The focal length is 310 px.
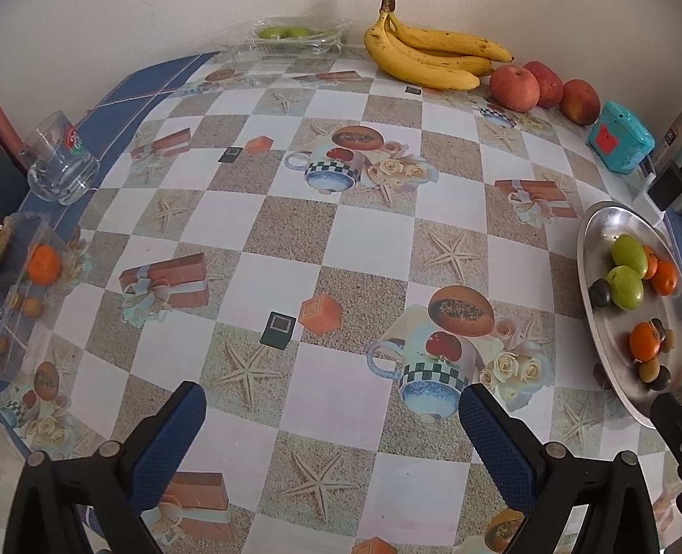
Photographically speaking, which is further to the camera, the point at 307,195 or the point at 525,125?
the point at 525,125

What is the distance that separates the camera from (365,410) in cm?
18.4

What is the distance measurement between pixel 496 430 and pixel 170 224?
0.292m

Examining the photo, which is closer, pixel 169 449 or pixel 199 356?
pixel 169 449

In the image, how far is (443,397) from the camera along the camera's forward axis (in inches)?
7.30

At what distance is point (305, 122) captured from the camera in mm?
310

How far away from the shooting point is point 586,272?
22.2 centimetres

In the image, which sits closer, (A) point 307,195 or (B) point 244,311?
(B) point 244,311

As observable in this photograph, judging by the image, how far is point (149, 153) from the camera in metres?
0.307

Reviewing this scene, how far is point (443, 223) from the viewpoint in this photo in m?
0.248

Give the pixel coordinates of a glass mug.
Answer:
(60,159)

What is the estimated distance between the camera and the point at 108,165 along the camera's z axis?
1.016ft

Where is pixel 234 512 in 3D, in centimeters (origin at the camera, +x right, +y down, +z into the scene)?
(-6.9, 15.5, 14.9)

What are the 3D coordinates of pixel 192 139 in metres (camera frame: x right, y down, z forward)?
(-0.176, -0.167, 0.310)

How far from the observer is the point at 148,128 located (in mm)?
329

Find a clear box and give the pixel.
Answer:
[8, 292]

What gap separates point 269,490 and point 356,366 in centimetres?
10.3

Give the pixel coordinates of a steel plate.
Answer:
(594, 252)

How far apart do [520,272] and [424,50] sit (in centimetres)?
35.3

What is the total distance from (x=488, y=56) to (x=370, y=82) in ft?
0.630
